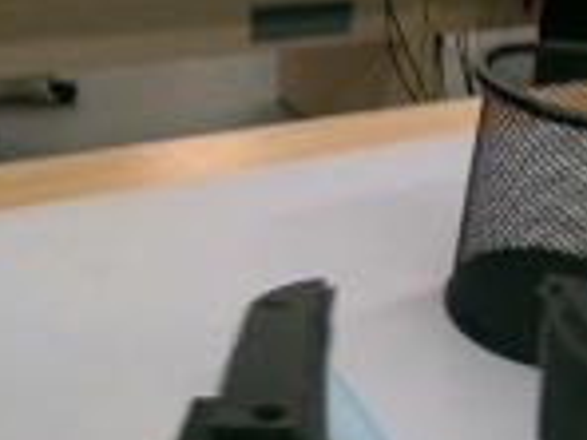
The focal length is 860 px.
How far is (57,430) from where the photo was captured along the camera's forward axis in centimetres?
26.5

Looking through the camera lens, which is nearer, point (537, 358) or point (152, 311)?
point (537, 358)

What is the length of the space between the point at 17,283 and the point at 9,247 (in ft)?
0.099

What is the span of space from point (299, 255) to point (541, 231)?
0.382 feet

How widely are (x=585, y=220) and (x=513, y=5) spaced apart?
5.138ft

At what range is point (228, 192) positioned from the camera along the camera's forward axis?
424 millimetres

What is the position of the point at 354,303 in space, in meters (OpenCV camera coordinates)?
(0.025, 0.033, 0.338)

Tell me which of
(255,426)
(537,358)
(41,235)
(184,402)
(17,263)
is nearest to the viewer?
(255,426)

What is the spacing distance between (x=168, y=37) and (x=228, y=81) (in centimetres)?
83.6

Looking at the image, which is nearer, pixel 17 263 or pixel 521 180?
pixel 521 180

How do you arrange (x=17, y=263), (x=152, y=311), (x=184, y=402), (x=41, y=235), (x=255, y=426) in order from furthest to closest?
(x=41, y=235)
(x=17, y=263)
(x=152, y=311)
(x=184, y=402)
(x=255, y=426)

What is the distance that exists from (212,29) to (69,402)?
1.322 meters

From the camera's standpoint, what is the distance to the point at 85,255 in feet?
1.189

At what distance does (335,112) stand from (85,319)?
1721 millimetres

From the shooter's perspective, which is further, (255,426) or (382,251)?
(382,251)

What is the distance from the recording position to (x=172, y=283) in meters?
0.346

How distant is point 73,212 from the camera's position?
0.396 m

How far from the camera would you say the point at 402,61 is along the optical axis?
67.35 inches

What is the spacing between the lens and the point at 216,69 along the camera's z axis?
2408mm

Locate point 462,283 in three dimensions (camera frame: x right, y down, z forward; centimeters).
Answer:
(6.5, 2.5, 32.5)

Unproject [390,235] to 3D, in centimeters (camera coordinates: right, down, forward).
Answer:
(4.5, 0.8, 39.0)

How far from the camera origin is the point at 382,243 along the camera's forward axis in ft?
1.261

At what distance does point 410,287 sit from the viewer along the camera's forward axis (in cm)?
35.1
